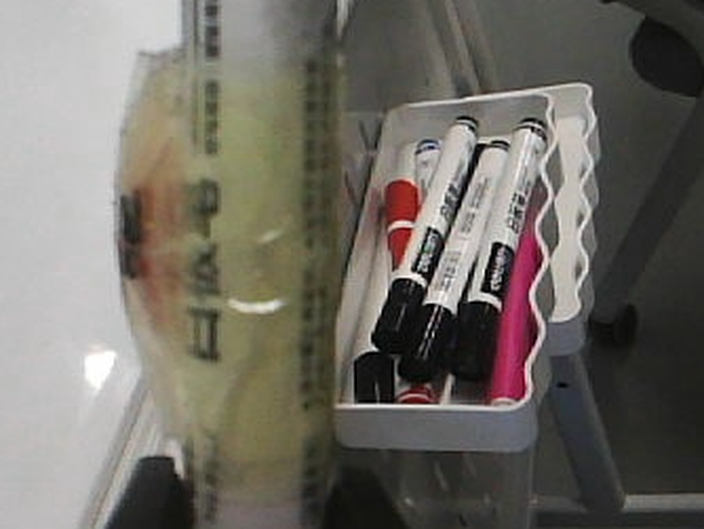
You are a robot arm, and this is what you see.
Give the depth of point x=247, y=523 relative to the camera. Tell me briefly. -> Roughly 9.5 cm from the viewpoint.
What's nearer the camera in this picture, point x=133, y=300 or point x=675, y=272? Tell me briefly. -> It looks like point x=133, y=300 is nearer.
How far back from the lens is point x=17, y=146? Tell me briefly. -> About 24.5 cm from the camera.
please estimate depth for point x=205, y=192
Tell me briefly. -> Depth: 8.3 cm.
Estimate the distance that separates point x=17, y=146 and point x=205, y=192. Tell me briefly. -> Somewhere around 17.7 cm.
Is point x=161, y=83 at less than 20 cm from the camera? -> Yes.
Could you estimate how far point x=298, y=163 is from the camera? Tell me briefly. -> Depth: 8.3 cm.
